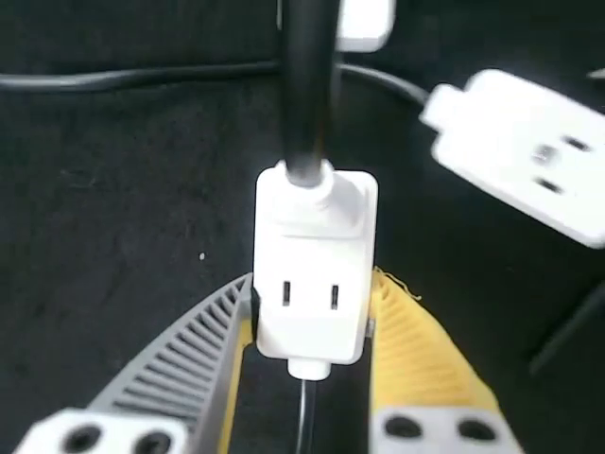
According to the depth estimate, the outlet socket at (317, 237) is 11.2 centimeters from the camera.
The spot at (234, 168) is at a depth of 13.7 centimeters.
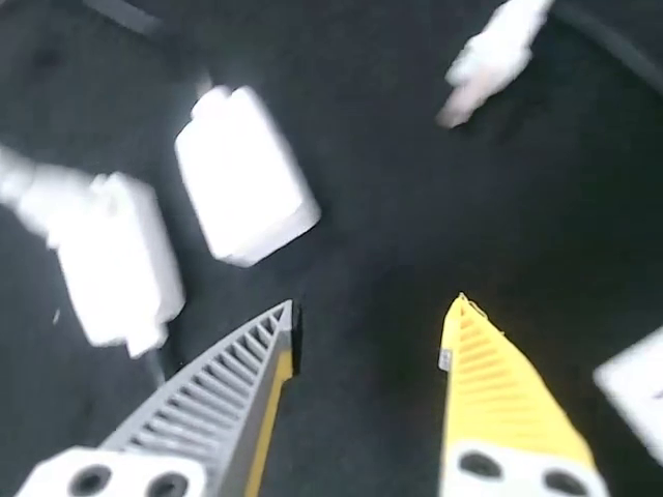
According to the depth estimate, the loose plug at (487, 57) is 13.7 centimeters from the camera.
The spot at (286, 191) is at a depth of 14.0 centimeters.
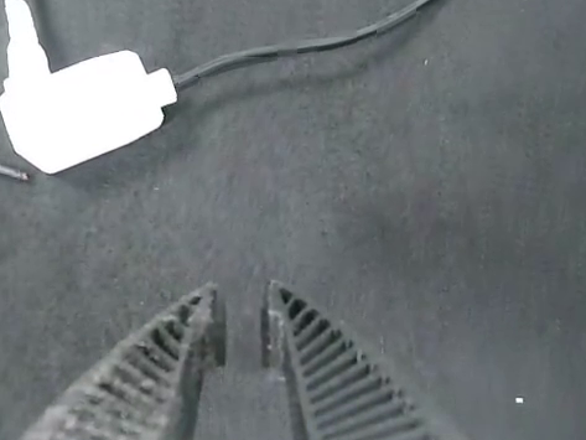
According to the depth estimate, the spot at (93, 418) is 8.8 centimeters from the camera.
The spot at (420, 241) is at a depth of 21.2 centimeters.
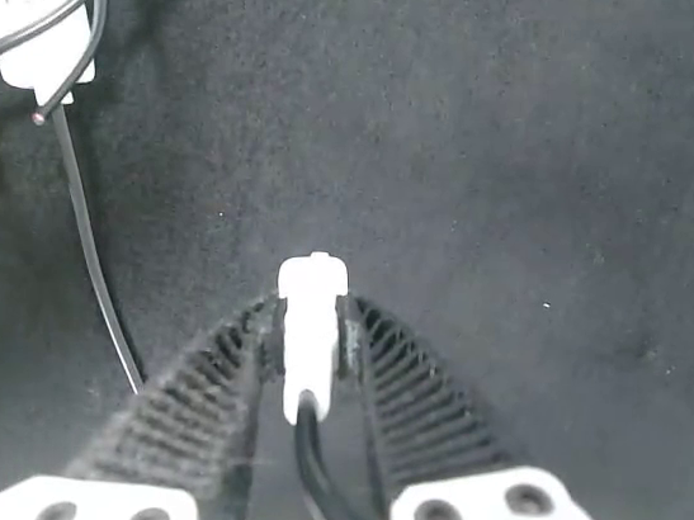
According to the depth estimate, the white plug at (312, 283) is 13.0 centimeters from the camera.
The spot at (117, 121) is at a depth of 21.8 centimeters.
